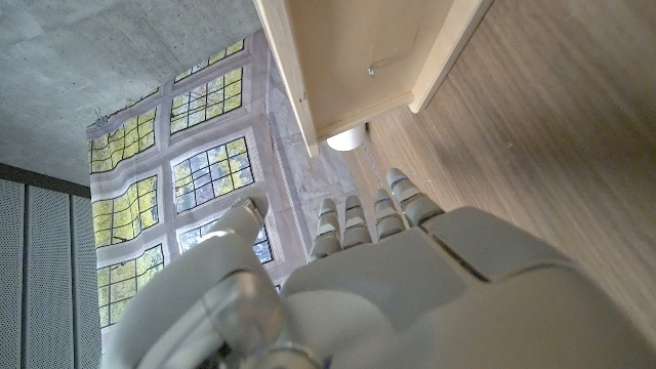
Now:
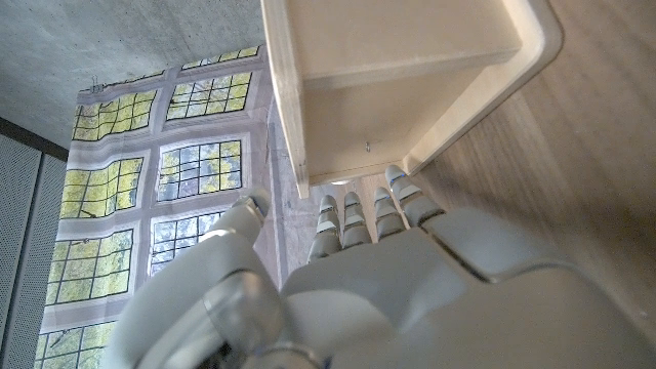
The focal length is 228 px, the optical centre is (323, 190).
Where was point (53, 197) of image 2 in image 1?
[87, 232]
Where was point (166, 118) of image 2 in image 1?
[170, 132]
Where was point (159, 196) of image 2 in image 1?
[178, 208]
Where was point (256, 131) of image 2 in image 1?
[258, 124]
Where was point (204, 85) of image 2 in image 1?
[199, 92]
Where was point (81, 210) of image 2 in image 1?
[113, 237]
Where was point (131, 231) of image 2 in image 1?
[160, 246]
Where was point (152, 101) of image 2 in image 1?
[154, 120]
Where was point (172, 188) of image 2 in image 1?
[189, 197]
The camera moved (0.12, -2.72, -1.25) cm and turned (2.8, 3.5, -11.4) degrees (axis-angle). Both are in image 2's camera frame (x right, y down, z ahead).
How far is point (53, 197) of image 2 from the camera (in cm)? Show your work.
Same point in image 1: (87, 232)
Lens distortion: small
With the camera's turn undone = (87, 232) rotated by (-2.8, -3.5, 11.4) degrees = (50, 194)
Shift in x = 50 − 53 = -3 px, too small to triangulate
Estimated depth ≈ 128.8 cm
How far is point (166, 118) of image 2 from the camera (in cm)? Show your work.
Same point in image 1: (170, 132)
Lens distortion: small
With the camera's turn undone = (170, 132) rotated by (-2.8, -3.5, 11.4) degrees = (166, 110)
Shift in y = 110 − 118 = -8 px, too small to triangulate
Estimated depth ≈ 83.1 cm
